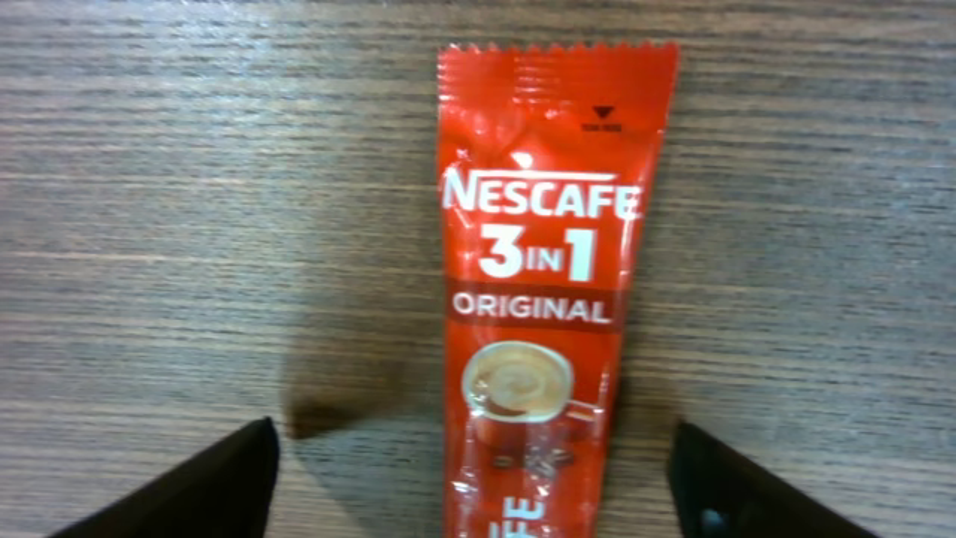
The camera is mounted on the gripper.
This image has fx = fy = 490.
**Relative to where the hand is now, is the red stick packet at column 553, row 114 left or right?**
right

**The red stick packet relative to the end effector axis, up/down, as seen from the wrist camera, in millimetres?**
62 mm up

**What's the camera's distance to the red stick packet, in millimetres?**
approximately 72 mm

